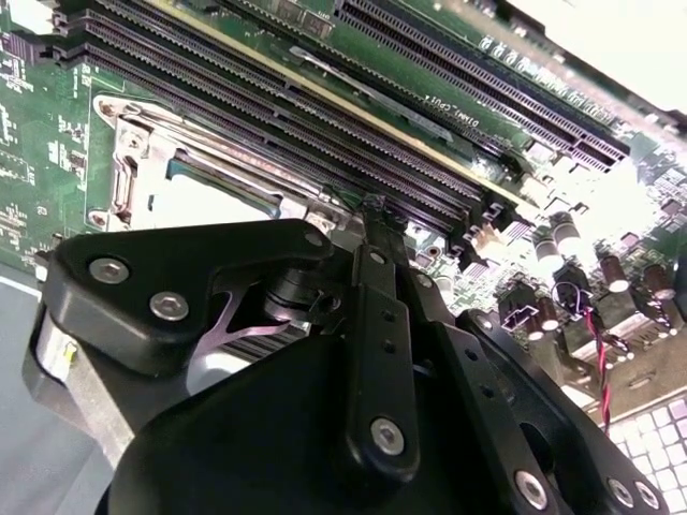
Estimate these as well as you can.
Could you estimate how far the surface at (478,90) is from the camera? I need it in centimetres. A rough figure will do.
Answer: 11 cm.
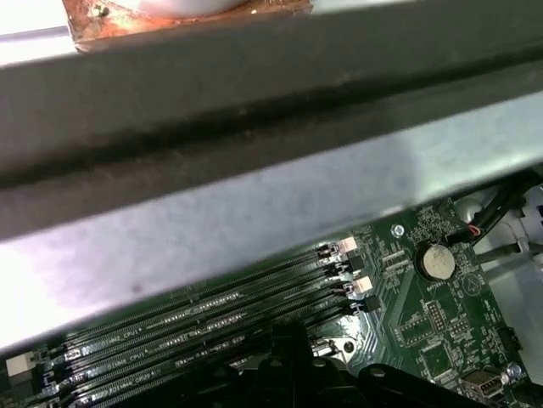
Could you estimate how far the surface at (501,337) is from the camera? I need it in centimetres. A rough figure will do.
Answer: 19 cm.
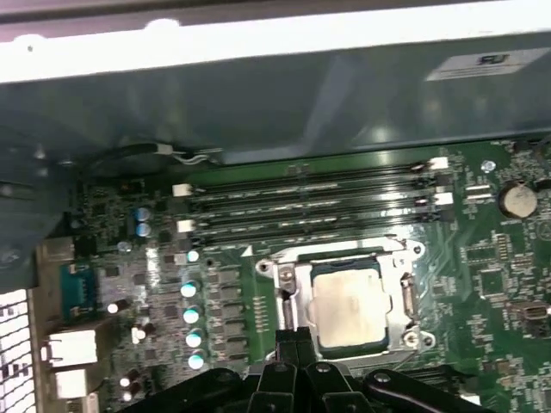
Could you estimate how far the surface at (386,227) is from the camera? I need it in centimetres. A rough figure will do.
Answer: 21 cm.
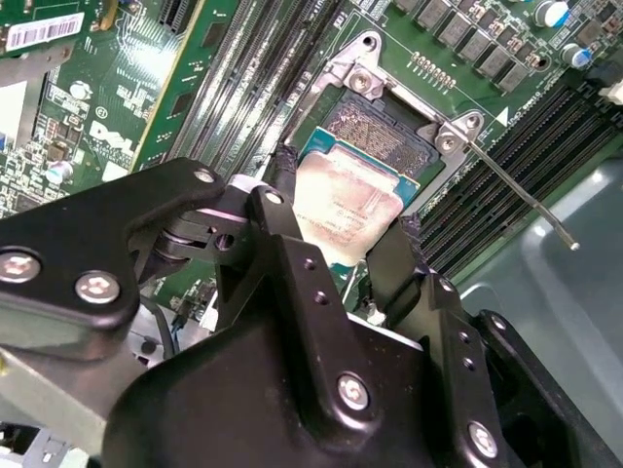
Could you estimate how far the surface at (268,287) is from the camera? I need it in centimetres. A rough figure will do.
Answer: 9 cm.
